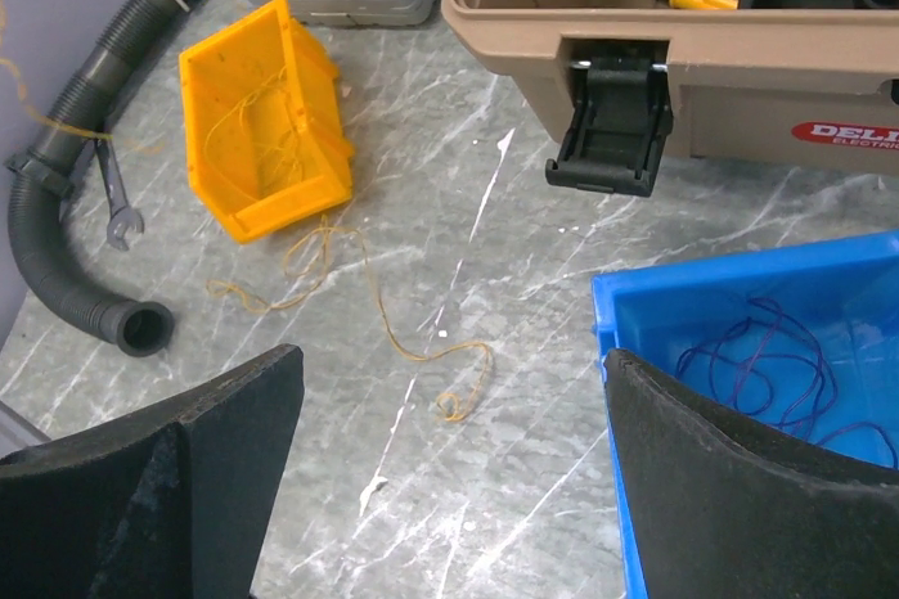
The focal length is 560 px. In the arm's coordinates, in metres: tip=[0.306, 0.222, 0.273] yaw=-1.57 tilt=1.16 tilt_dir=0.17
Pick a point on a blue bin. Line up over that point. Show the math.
Blue bin: pixel (862, 284)
Going straight down, the gripper lands at: (608, 405)
Offset right in the image ≈ 0.144 m
Offset up in the image ≈ 0.055 m
Image right, in the arm's axes = (cos(yaw), sin(yaw)) = (cos(-1.57), sin(-1.57)) = (0.001, -1.000)
Image up, in the arm's axes = (-sin(yaw), cos(yaw)) = (1.000, 0.001)
Move = offset right · image right + offset up · image up = 0.144 · (0.001, -1.000) + 0.055 · (1.000, 0.001) = (0.055, -0.144) m
Goal = tip + move = (0.306, 0.222) + (0.055, -0.144) = (0.361, 0.078) m
Distance to move = √(0.055² + (-0.144)²) = 0.154 m
Lined up before moving (within 0.02 m)? 0.154 ≥ 0.02, so no
